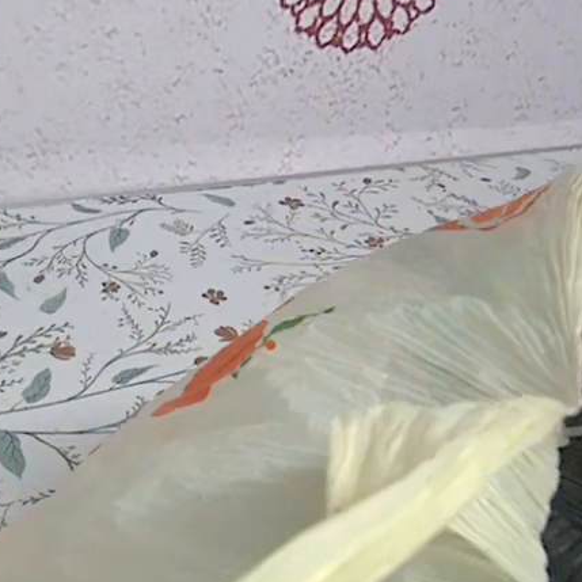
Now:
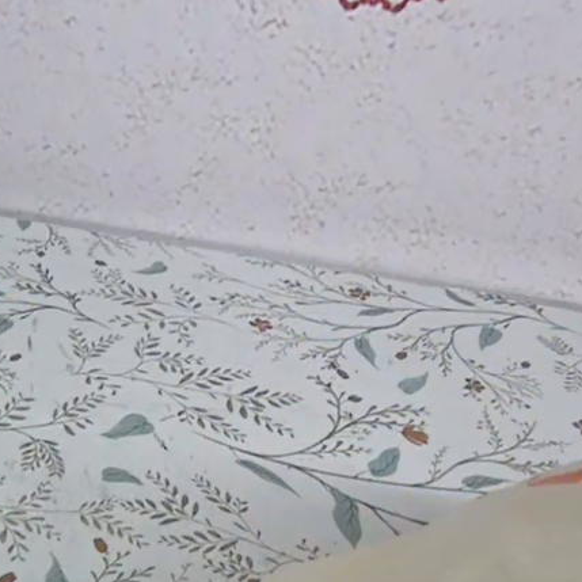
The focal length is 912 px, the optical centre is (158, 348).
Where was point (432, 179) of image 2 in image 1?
[32, 102]
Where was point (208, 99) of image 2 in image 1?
out of view
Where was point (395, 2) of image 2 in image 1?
out of view
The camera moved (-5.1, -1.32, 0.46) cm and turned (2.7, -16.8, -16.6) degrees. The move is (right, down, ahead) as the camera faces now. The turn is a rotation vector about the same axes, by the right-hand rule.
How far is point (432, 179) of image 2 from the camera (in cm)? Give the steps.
Match in image 1: (32, 102)
Lens distortion: small, but non-square pixels can throw off triangulation
Estimated depth ≈ 68.2 cm
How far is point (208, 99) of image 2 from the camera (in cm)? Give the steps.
Match in image 1: out of view, so can't triangulate
Estimated depth ≈ 66.2 cm
